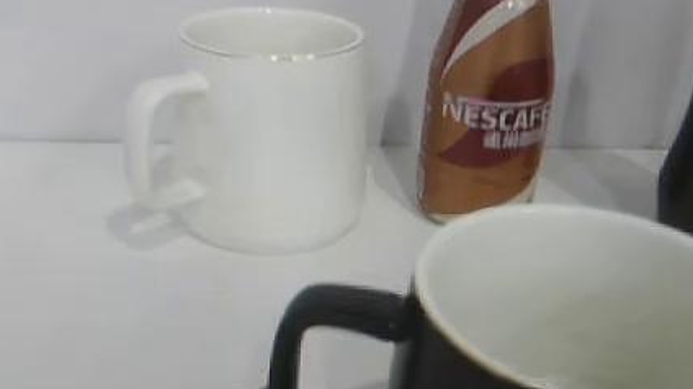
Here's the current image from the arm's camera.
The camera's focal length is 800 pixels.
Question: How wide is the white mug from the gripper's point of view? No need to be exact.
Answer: 11 cm

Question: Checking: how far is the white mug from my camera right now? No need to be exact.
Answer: 33 cm

